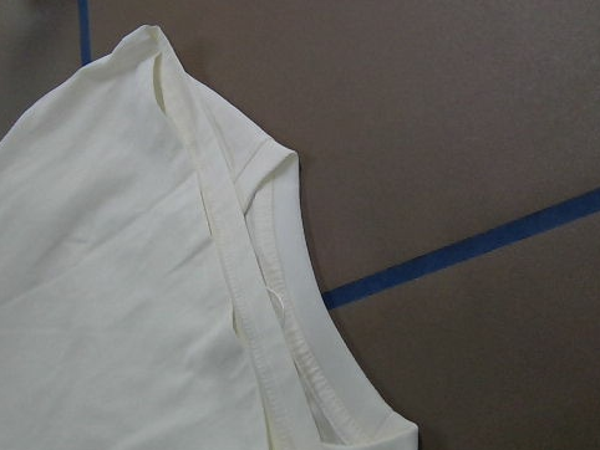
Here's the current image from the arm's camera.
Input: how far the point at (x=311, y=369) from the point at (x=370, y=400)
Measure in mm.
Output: 35
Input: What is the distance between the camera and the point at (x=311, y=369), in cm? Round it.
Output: 29
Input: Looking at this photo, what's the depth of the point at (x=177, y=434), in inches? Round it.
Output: 12
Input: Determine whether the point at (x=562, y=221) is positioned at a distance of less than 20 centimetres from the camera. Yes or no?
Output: No
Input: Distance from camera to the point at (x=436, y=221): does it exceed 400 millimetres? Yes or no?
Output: No
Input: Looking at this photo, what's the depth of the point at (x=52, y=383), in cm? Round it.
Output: 37
